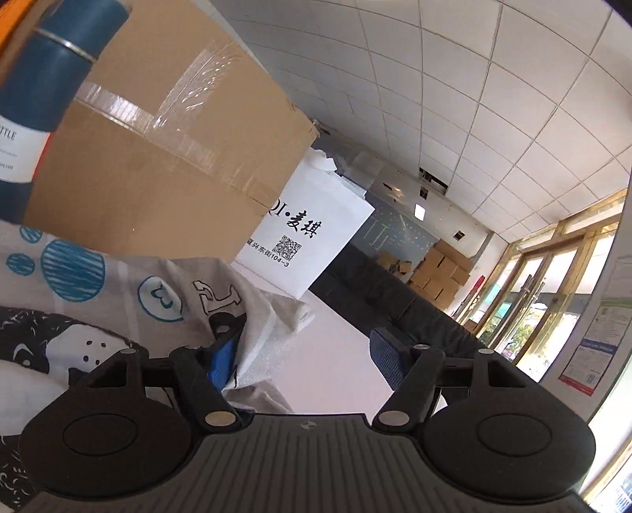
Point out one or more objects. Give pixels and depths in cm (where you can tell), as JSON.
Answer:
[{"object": "grey printed garment", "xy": [253, 316]}, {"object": "white paper bag", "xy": [304, 237], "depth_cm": 57.4}, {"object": "taped cardboard box", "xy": [166, 158], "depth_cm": 27.9}]

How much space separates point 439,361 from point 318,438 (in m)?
0.052

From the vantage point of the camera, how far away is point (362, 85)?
3086mm

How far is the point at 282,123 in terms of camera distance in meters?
0.363

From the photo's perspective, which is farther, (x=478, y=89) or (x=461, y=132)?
(x=461, y=132)

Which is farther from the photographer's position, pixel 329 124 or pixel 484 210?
pixel 329 124

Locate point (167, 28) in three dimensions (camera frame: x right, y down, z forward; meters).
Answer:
(-0.130, -0.221, 0.188)

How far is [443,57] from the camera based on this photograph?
177.8 centimetres

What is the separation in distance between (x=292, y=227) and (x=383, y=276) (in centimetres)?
112.9

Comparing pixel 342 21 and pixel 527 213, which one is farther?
pixel 527 213

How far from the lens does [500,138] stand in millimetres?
2226

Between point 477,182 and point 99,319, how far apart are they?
13.723 ft

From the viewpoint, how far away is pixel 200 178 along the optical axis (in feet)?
1.070

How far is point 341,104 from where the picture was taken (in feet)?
13.063

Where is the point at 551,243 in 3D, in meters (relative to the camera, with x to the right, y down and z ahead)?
(2.794, -0.222, 2.497)

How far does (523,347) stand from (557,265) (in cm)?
105.1

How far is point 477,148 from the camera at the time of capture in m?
2.689

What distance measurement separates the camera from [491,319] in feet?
11.119
